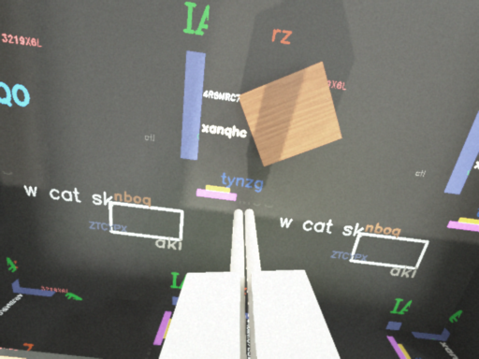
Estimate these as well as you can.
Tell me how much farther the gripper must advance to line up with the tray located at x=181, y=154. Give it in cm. 1.3
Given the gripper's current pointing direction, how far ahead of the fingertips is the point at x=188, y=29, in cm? 1.0
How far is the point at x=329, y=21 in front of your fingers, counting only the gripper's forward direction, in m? 0.010
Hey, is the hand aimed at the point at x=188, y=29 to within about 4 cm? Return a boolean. False
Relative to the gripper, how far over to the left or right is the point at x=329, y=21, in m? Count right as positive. 0.037
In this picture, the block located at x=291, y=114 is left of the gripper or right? right
